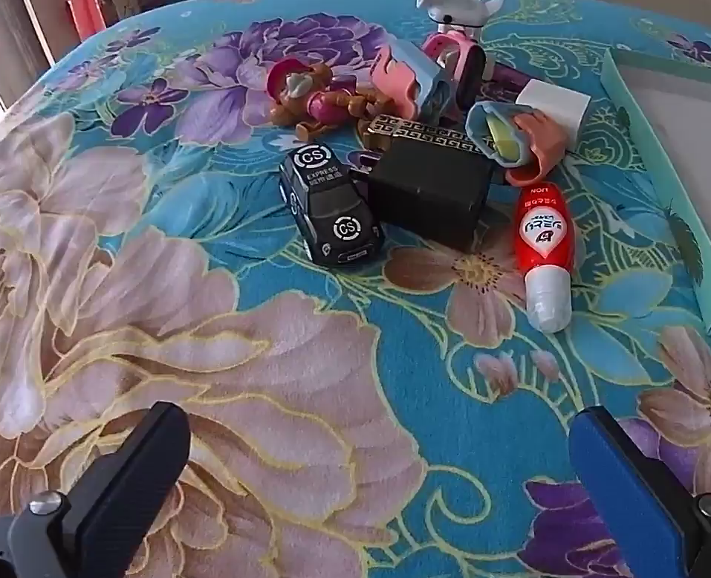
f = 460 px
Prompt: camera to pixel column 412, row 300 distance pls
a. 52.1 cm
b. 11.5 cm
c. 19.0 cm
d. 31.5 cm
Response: c.

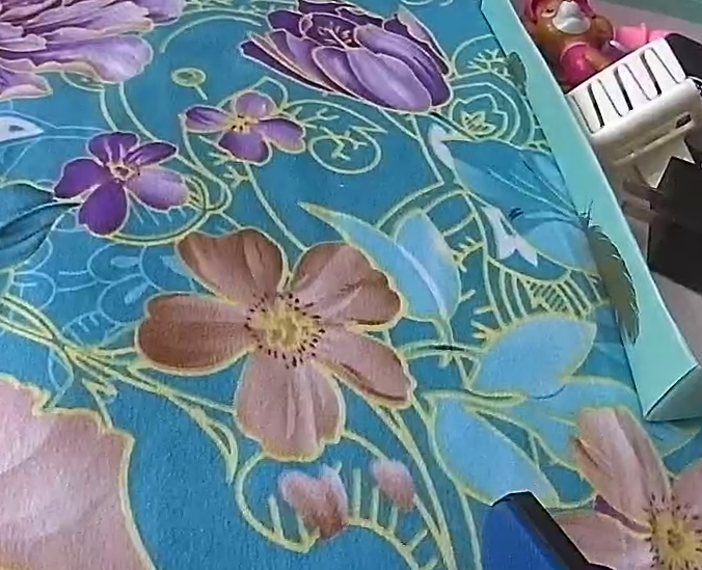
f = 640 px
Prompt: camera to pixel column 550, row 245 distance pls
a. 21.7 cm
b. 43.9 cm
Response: a.

